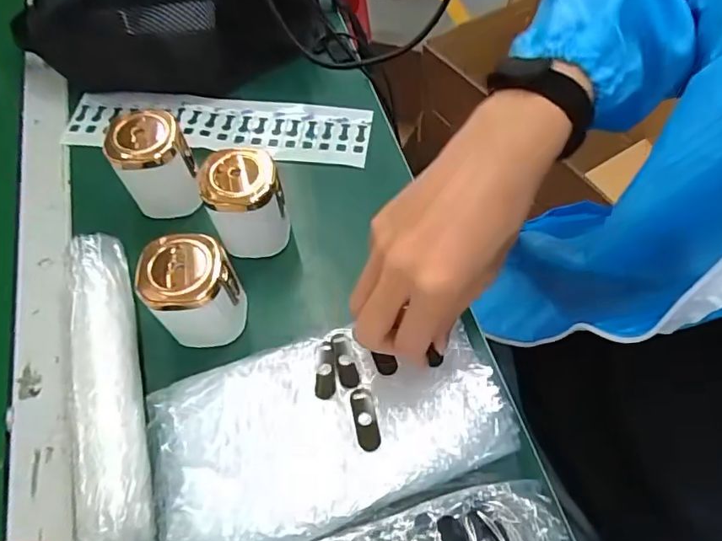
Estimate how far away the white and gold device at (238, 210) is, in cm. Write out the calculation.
Endpoints: (244, 147), (244, 259)
Actual span ≈ 8.6 cm
Apparent span = 259 − 147 = 112 px
Focal length ≈ 510 px
Depth = focal length × actual span / apparent span = 510 × 8.6 / 112 = 39.2 cm
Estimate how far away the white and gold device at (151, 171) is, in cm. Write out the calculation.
Endpoints: (128, 110), (178, 219)
Actual span ≈ 9.7 cm
Apparent span = √((178 − 128)² + (219 − 110)²) = 120 px
Depth = focal length × actual span / apparent span = 510 × 9.7 / 120 = 41.2 cm
